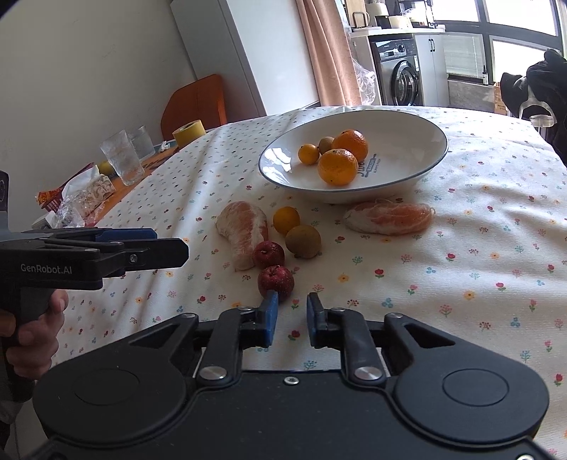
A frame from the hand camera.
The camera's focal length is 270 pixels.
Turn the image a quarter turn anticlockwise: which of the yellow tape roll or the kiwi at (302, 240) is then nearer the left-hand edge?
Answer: The yellow tape roll.
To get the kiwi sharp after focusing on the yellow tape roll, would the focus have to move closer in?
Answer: Yes.
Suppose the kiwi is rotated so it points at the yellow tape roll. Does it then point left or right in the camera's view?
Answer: Left.
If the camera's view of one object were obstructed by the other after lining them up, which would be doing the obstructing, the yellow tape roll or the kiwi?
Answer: The kiwi.
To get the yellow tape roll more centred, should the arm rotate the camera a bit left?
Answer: Yes.
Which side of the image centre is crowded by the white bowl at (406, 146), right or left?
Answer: Right.
